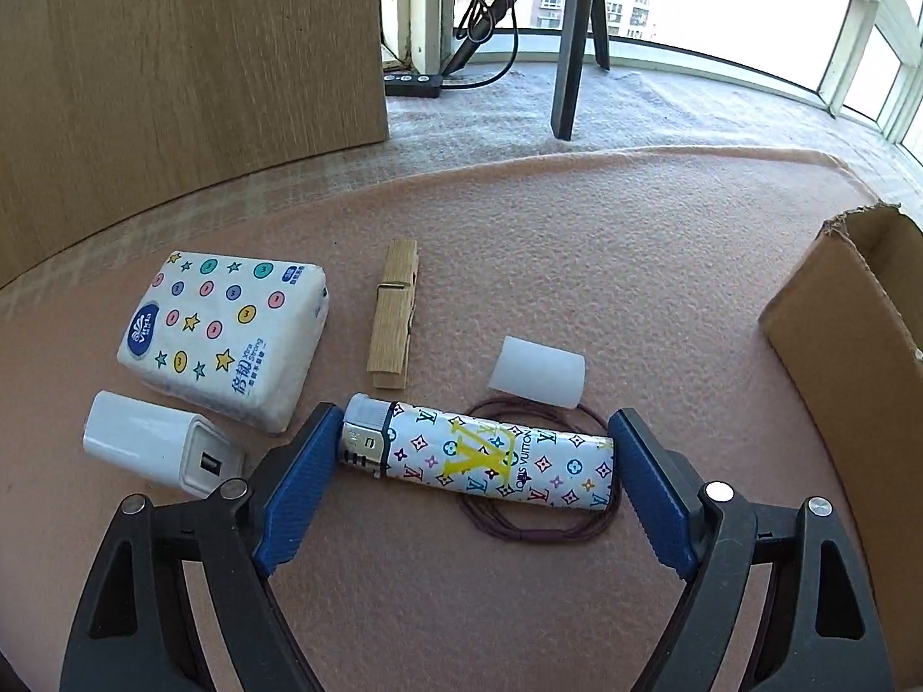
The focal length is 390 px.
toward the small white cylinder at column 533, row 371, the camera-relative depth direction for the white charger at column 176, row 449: farther
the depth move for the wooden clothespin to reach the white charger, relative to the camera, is closer
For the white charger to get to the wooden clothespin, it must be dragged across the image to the right.
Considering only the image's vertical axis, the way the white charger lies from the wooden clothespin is down.
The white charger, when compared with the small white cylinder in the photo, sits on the left.
